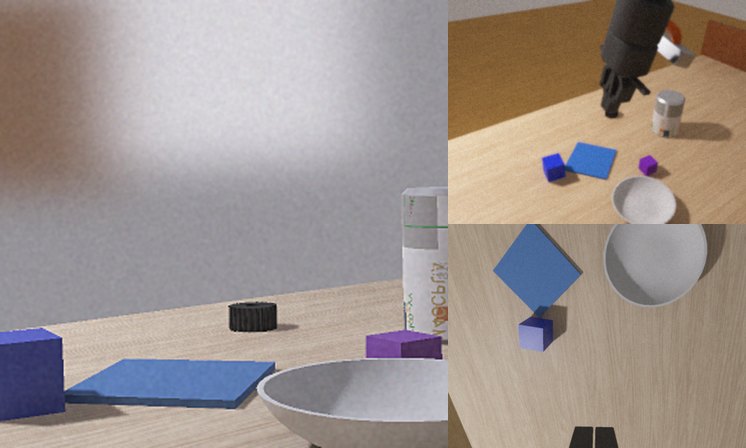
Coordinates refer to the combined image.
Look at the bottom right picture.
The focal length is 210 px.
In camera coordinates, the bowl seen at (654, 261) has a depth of 290 mm.
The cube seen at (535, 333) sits 328 mm from the camera.
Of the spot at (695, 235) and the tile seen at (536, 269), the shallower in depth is the spot at (695, 235).
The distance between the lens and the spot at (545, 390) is 421 mm.
